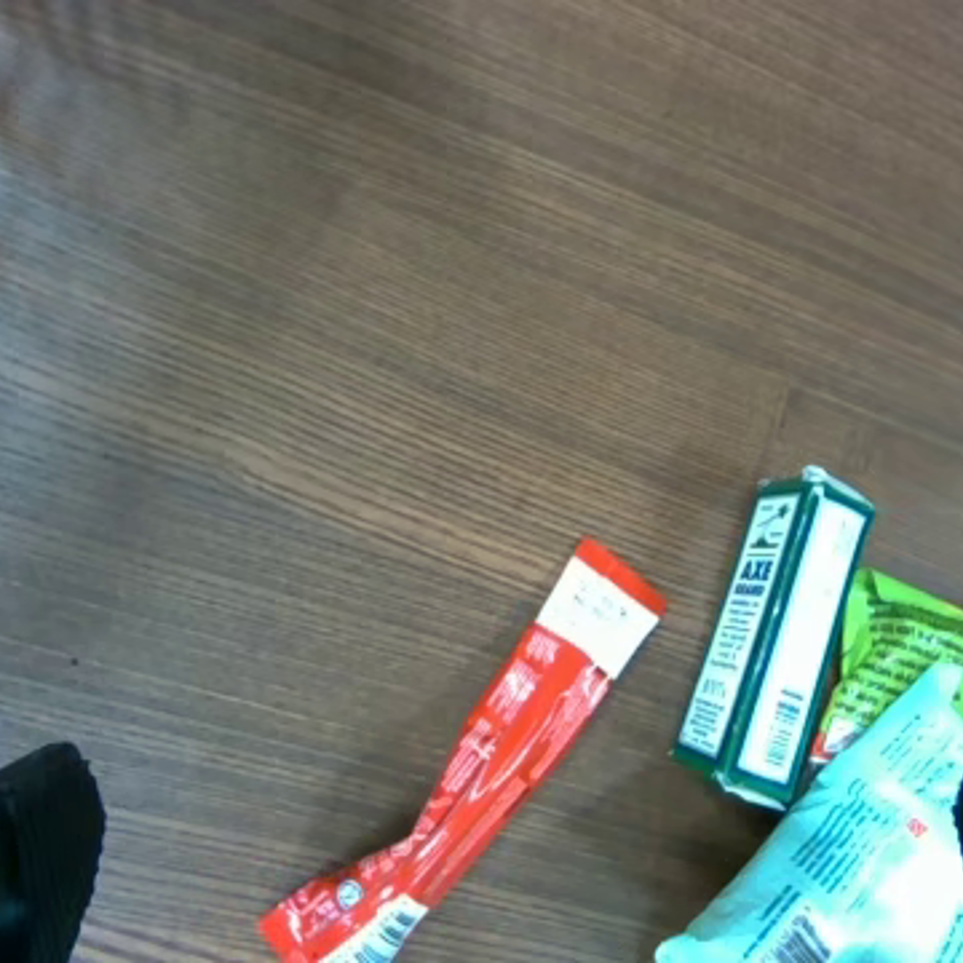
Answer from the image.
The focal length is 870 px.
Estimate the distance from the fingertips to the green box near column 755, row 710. It's 6.7 in.
